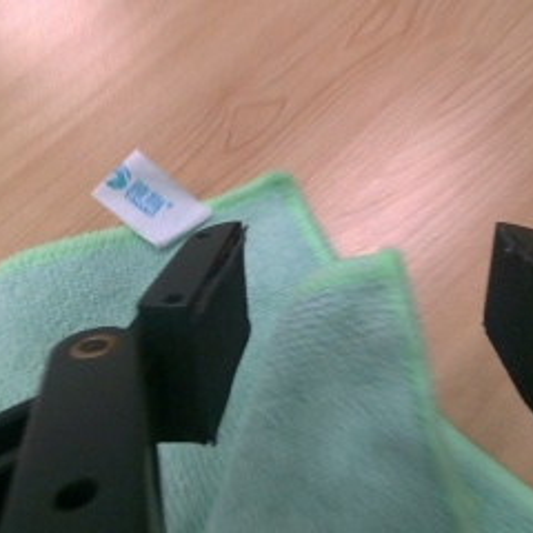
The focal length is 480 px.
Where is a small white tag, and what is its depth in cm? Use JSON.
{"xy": [138, 194], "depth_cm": 17.3}
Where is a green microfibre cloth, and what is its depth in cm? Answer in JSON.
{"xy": [338, 456], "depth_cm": 13.6}
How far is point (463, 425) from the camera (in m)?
0.150
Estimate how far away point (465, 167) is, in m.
0.179
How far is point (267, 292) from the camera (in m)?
0.162
